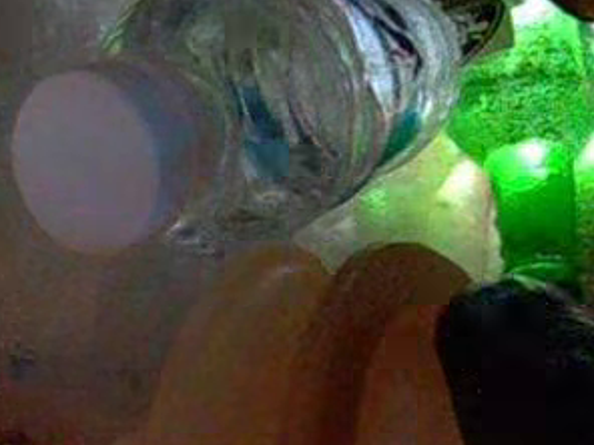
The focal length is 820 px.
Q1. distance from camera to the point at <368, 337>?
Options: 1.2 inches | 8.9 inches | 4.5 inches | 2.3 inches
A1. 4.5 inches

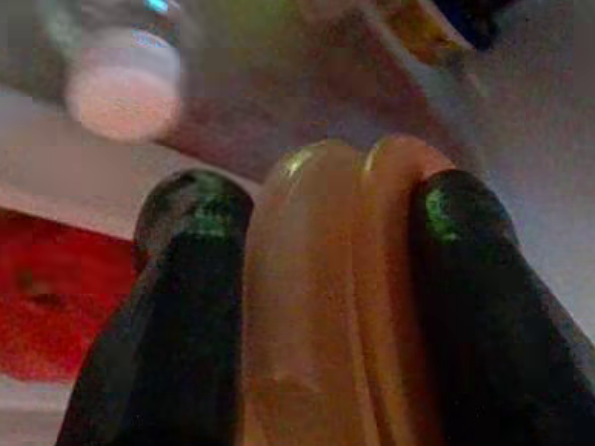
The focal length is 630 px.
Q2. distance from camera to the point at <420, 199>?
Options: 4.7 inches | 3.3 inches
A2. 3.3 inches

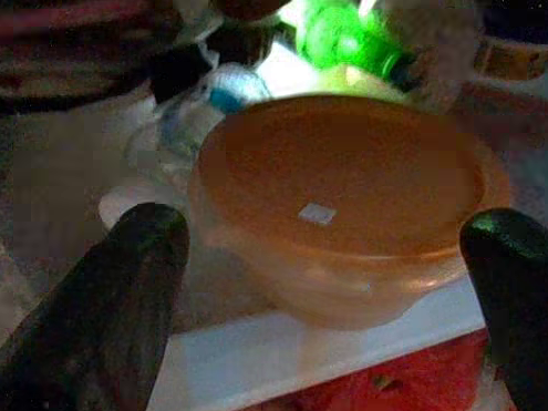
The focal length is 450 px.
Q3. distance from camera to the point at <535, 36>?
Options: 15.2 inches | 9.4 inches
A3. 15.2 inches

